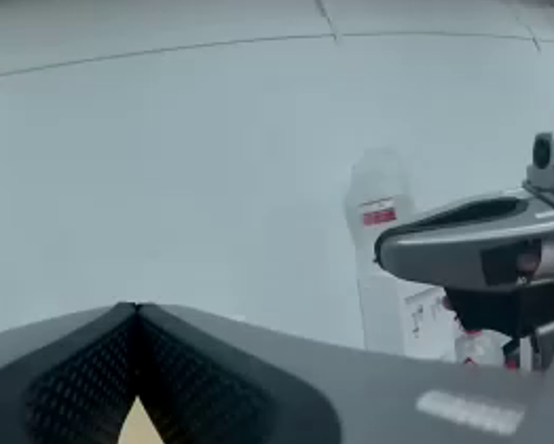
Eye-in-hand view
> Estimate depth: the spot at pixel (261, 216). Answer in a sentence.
Relative to the camera, the spot at pixel (261, 216) sits at a depth of 154 cm.
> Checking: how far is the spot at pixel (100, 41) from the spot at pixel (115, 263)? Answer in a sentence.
The distance of the spot at pixel (100, 41) from the spot at pixel (115, 263) is about 117 cm.
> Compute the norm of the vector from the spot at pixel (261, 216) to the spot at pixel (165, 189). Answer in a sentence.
The real-world distance between the spot at pixel (261, 216) and the spot at pixel (165, 189) is approximately 46 cm.
